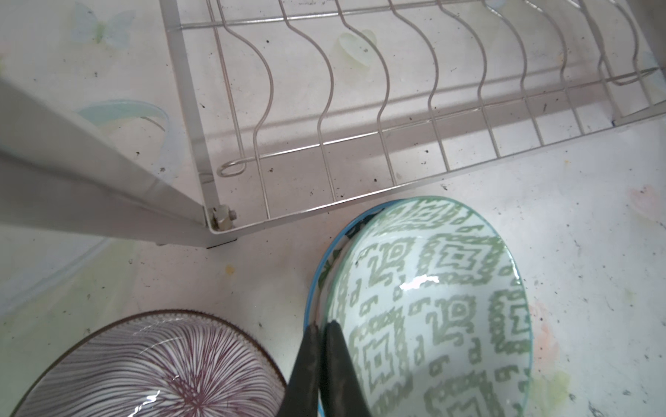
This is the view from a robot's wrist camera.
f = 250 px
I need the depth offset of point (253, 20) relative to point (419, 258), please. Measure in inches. The camera's distance to point (253, 20) is greater than its distance to point (419, 258) by 1.6 in.
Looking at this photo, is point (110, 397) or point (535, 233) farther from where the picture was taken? Of point (110, 397) and point (535, 233), the one with the larger depth is point (535, 233).
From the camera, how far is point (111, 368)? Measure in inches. The distance from the camera to point (111, 368) is 4.7 in.
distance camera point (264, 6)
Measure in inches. The distance from the camera to point (264, 6) is 7.6 in.
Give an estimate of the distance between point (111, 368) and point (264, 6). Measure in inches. The direct distance between point (111, 368) and point (264, 6) works out to 9.5 in.
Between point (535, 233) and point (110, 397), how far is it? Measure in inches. Straight-line distance, point (110, 397) to point (535, 233): 11.9 in.
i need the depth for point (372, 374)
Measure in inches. Point (372, 374) has a depth from the camera of 5.4 in.
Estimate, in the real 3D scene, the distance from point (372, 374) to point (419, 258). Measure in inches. Point (419, 258) lies at a distance from point (372, 374) of about 2.5 in.
